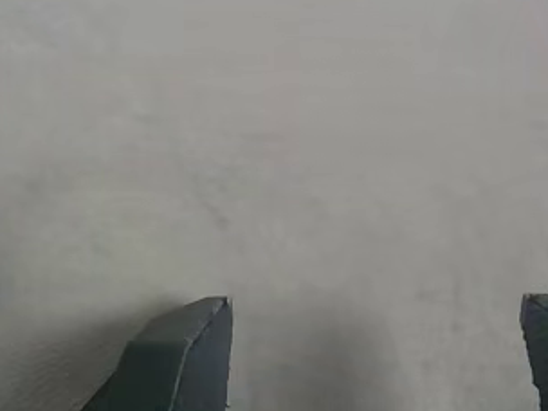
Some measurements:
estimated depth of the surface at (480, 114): 207 mm.
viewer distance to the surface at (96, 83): 127 mm.
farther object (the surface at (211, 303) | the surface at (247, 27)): The surface at (247, 27).
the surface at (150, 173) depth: 121 mm.
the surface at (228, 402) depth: 102 mm.
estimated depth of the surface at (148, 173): 121 mm.
